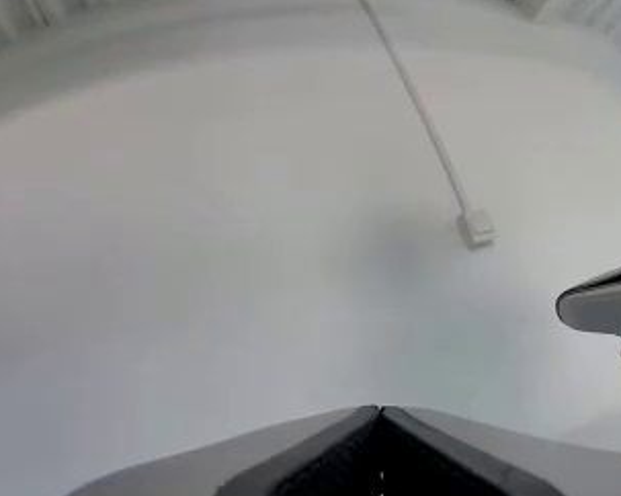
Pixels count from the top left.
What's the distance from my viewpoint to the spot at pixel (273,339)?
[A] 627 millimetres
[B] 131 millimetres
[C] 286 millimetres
A
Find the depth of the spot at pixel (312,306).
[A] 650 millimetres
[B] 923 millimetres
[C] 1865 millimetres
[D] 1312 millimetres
A
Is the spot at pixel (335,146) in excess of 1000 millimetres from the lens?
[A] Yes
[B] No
B
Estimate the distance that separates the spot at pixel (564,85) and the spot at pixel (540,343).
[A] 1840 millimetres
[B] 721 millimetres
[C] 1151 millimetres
C
